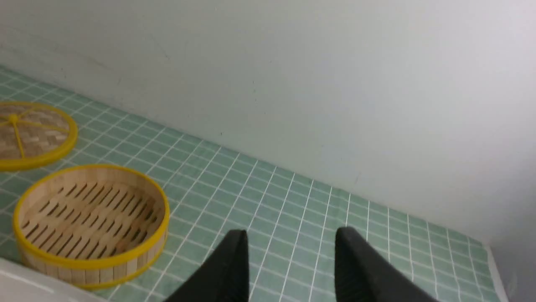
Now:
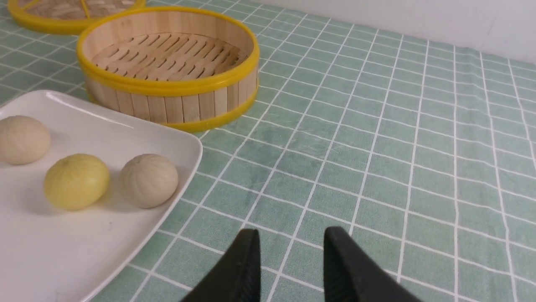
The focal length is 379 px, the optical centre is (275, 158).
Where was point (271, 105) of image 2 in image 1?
[175, 256]
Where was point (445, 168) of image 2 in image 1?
out of view
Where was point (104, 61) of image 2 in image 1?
[35, 217]
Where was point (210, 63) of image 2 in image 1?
[128, 218]
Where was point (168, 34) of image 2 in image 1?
[95, 182]
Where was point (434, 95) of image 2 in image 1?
[304, 243]
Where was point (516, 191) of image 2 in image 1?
out of view
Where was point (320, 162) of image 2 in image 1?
out of view
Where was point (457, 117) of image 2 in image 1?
[317, 266]
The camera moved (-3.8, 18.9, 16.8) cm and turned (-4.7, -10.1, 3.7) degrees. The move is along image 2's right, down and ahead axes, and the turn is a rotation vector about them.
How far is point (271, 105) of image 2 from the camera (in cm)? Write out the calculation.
Match in image 1: (175, 256)
Lens distortion: small
With the camera's turn undone = (175, 256) rotated by (4.7, 10.1, -3.7) degrees = (250, 225)
Parallax in y = 225 - 105 = 120 px
Pixels from centre = 225 - 158 = 67 px
Depth = (focal length · move down - pixels from centre · move ahead) / parallax = (379 · 18.9 - 67 · 16.8) / 120 = (7163.1 - 1125.6) / 120 = 6037.5 / 120 = 50.3 cm
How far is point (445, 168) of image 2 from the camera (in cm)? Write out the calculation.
Match in image 1: out of view, so can't triangulate
Estimated depth ≈ 43.9 cm
